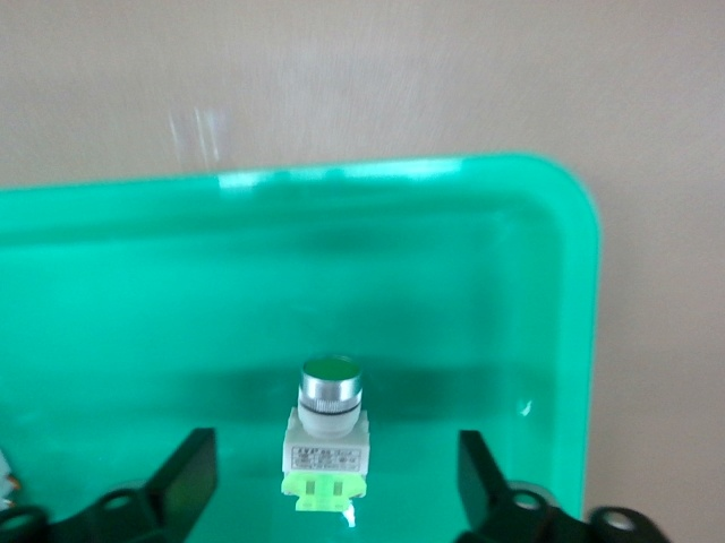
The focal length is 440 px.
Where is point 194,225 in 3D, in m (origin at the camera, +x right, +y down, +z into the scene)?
(-0.070, -0.021, 0.178)

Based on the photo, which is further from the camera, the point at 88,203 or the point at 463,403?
the point at 463,403

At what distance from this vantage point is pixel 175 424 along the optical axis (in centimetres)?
20.9

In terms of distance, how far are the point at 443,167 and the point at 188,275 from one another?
0.382ft

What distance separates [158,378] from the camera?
203mm

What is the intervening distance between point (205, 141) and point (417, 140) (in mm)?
87

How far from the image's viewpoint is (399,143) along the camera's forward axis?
0.597 feet

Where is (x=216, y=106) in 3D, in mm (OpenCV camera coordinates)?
(-60, -68, 175)

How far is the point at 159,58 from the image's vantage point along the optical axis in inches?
6.67

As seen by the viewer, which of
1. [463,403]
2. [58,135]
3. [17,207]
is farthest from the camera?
[463,403]

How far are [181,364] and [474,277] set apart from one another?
139 mm

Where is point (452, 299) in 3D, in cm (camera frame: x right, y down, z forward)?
(3.9, 1.0, 19.9)

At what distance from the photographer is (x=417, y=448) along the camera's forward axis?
219 millimetres

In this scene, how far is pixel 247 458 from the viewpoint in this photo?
0.709ft

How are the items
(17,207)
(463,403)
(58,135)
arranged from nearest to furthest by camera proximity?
(17,207) < (58,135) < (463,403)

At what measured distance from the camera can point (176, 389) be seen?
204 millimetres

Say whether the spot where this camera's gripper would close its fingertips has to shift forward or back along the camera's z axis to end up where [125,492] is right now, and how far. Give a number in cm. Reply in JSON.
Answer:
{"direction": "back", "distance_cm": 5.7}

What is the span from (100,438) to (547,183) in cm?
23.0

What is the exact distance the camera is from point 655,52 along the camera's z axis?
177 millimetres

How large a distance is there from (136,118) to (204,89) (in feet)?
0.098

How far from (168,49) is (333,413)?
159 mm

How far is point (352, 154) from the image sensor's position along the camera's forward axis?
18.2 centimetres

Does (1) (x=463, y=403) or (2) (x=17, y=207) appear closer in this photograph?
(2) (x=17, y=207)

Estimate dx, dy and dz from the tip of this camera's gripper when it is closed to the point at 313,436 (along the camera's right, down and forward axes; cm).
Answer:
(-1.2, 0.5, 2.1)

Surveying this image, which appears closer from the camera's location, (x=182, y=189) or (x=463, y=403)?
(x=182, y=189)

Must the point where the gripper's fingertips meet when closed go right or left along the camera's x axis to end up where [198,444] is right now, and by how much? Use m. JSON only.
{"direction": "left", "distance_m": 0.042}

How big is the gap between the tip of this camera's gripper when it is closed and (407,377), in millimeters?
55
